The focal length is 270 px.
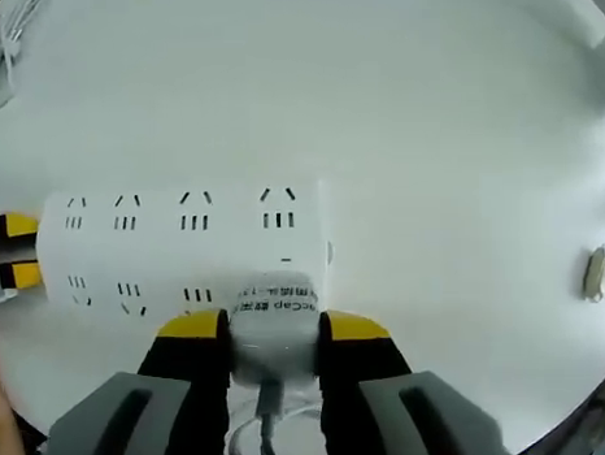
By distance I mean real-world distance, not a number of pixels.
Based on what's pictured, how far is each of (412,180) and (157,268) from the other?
175 mm

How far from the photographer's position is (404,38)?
180mm

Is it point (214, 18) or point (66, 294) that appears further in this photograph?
point (214, 18)

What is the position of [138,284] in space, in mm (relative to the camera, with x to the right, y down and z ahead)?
(-98, 37, 143)

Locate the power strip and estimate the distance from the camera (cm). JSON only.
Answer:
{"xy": [185, 246], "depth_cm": 14.6}

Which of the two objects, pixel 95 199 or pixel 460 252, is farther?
pixel 460 252

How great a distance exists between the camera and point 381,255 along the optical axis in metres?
0.180

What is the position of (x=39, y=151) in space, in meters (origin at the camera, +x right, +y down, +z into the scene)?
(-0.242, -0.062, 0.159)

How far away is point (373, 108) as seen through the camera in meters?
0.178

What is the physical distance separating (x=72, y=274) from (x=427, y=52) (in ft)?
1.071

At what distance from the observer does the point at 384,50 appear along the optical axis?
0.179 m

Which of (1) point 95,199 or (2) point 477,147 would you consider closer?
(1) point 95,199

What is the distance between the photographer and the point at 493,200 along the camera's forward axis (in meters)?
0.186

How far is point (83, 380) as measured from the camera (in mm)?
167

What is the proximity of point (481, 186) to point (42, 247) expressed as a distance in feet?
1.112

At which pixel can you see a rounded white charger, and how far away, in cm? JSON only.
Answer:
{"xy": [274, 328], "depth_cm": 9.9}

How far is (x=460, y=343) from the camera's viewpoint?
0.611ft

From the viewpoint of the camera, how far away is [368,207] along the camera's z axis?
0.179 metres

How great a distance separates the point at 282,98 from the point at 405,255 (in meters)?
0.138
